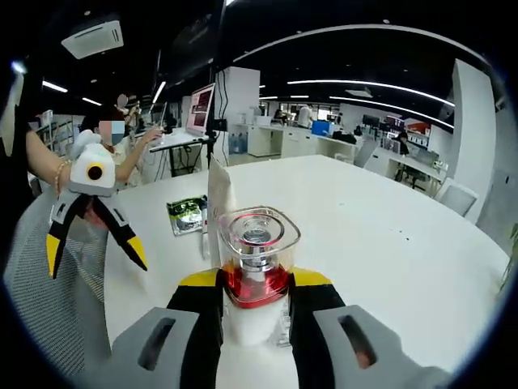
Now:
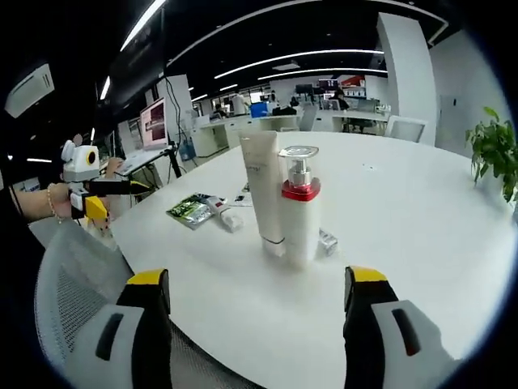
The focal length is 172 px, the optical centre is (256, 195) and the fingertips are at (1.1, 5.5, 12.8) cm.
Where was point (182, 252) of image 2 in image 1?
[151, 254]
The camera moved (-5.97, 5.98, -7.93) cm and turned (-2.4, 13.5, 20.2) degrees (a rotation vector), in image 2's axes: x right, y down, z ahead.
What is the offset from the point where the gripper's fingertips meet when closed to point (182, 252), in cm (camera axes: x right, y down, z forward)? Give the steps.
Match in image 1: (151, 254)
Lens distortion: too large to triangulate
Depth by eye ≈ 30.1 cm
Right of the camera ≈ -14.5 cm
Down from the camera ≈ 11.1 cm
From the fingertips = (right, down, depth) − fingertips = (-14.5, 11.1, 30.1) − (1.1, 5.5, 12.8) = (-15.6, 5.6, 17.3) cm
Would the fingertips close on that exact spot? no
